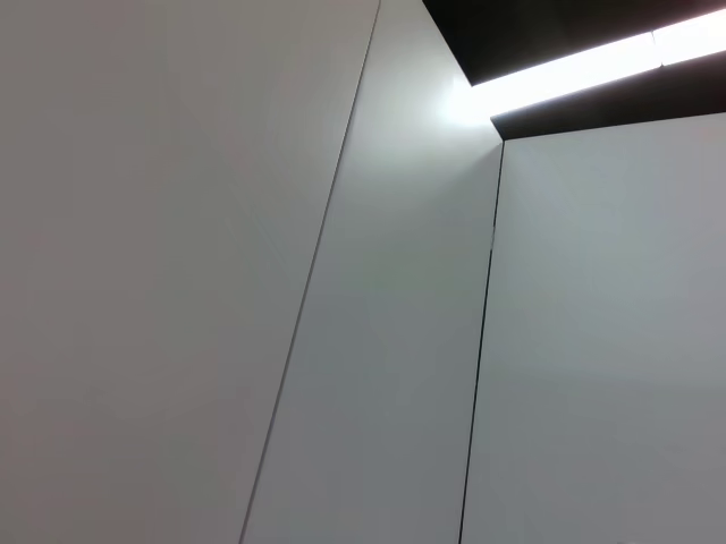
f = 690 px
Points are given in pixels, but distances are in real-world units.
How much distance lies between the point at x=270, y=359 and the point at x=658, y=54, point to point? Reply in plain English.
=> The distance from the point at x=270, y=359 to the point at x=658, y=54 is 73.9 inches.
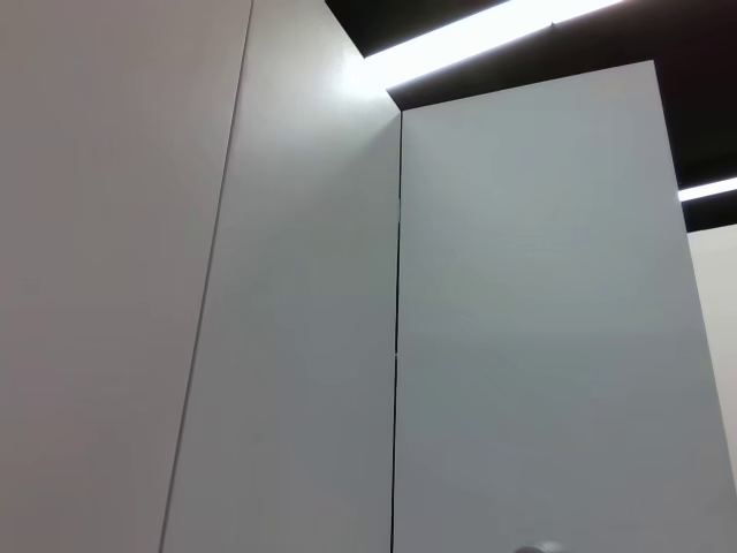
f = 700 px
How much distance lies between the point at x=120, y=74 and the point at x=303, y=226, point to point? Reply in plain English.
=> The distance from the point at x=120, y=74 to the point at x=303, y=226 is 11.5 inches.
